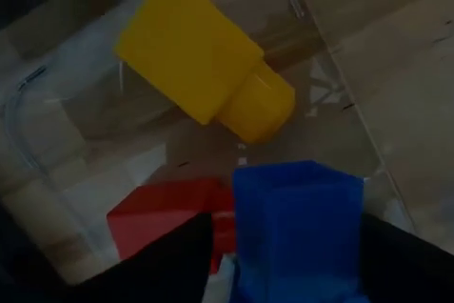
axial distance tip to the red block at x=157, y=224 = 6 mm
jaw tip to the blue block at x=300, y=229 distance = 24 mm
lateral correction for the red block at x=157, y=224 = left
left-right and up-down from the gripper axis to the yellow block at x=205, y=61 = left by 27 mm, up by 56 mm
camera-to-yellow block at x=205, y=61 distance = 95 mm
